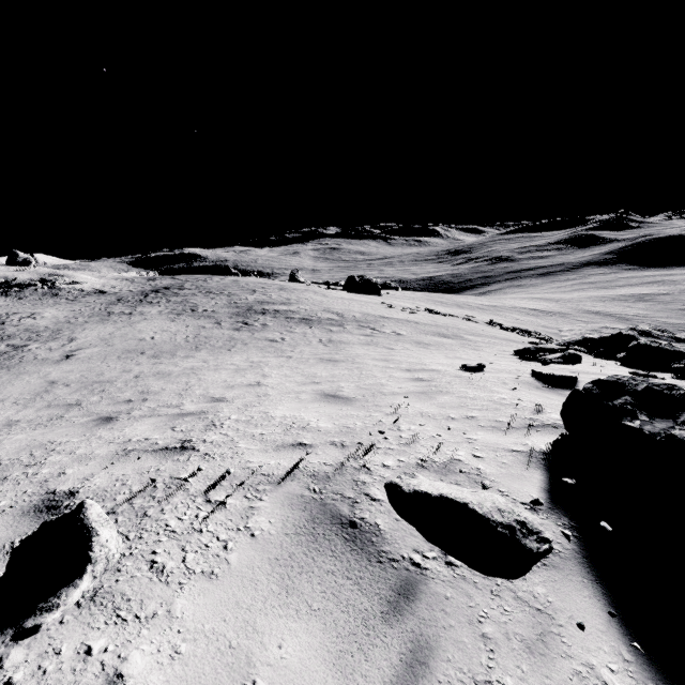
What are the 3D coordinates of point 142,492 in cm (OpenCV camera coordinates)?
(-155, 117, 266)

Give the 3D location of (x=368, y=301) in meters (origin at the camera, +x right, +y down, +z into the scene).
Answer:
(2.76, -4.34, 36.06)

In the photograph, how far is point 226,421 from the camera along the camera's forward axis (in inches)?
191

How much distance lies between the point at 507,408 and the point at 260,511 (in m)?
3.67

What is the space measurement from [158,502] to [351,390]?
4564 millimetres

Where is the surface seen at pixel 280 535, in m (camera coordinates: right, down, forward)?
(-0.39, 1.22, 2.16)

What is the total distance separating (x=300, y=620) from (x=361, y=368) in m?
7.25

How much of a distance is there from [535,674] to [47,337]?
2477 cm

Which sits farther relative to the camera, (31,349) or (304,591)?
(31,349)

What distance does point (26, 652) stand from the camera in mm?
1395

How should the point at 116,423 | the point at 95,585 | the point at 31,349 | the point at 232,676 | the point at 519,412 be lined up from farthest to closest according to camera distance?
the point at 31,349, the point at 116,423, the point at 519,412, the point at 95,585, the point at 232,676

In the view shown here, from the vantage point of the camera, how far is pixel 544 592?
1756 mm

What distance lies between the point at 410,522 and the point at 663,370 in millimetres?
12011

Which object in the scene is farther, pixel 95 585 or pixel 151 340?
pixel 151 340

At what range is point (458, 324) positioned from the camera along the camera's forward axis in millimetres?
24766

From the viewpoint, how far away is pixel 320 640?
5.05ft

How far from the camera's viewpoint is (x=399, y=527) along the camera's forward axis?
87.4 inches

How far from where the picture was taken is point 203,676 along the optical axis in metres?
1.33

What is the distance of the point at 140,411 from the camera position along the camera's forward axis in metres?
6.69

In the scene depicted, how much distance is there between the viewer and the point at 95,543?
1816mm

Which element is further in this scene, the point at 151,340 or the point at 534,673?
the point at 151,340

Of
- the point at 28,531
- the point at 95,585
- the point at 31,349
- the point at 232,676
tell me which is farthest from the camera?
the point at 31,349

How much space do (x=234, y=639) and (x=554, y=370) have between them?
365 inches
